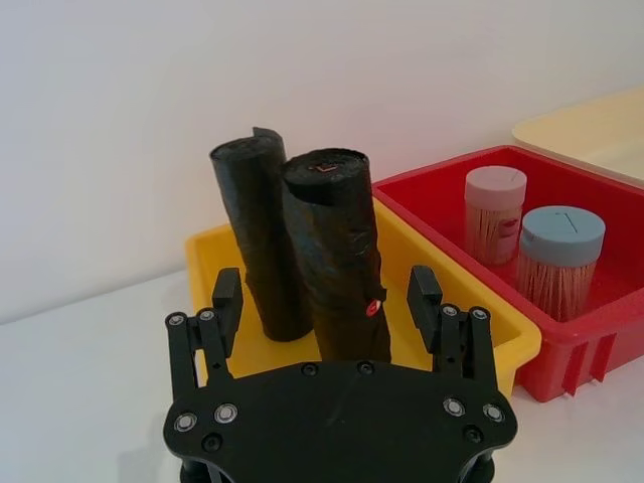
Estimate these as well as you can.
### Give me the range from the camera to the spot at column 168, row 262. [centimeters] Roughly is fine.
46

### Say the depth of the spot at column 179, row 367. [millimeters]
135

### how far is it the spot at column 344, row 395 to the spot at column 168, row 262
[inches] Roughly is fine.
16

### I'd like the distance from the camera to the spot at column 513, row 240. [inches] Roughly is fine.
15

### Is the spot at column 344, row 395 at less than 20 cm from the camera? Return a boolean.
true

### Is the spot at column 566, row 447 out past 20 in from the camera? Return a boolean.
false

